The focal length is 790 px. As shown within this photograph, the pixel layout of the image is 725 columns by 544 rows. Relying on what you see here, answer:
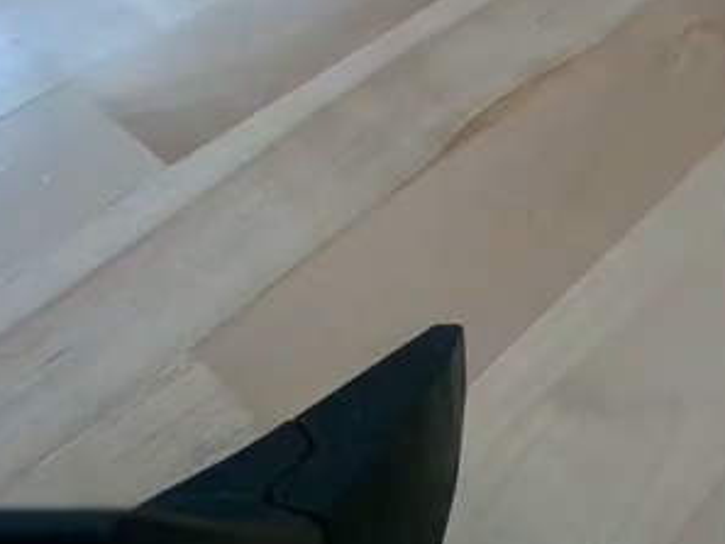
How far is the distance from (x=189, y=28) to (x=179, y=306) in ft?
0.331

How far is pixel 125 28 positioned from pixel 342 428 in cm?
19.9

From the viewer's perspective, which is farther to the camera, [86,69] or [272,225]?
[86,69]

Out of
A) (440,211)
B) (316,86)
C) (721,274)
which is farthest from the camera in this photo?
(316,86)

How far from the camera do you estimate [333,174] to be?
198 millimetres

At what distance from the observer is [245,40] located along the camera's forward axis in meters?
0.235

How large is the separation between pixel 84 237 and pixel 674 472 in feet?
0.453

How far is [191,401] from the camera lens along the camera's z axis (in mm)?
164

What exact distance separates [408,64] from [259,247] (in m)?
0.071

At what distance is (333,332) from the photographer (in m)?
0.169

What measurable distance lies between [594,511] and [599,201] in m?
0.075

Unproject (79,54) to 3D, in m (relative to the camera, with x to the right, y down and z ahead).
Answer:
(-0.077, -0.061, 0.238)

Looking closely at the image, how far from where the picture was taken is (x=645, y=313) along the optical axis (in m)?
0.161

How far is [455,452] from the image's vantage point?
0.100m

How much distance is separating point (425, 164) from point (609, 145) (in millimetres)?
47

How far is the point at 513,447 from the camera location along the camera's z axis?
148 millimetres

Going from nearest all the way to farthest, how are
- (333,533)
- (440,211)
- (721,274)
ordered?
1. (333,533)
2. (721,274)
3. (440,211)

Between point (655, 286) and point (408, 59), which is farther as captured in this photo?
point (408, 59)

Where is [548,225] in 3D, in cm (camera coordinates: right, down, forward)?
(4.3, -1.1, 17.9)

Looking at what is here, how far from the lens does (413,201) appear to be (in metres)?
0.189

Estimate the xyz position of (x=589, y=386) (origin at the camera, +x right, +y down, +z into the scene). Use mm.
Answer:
(45, 23, 153)

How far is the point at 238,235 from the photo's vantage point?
189 mm

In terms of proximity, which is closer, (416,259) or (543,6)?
(416,259)
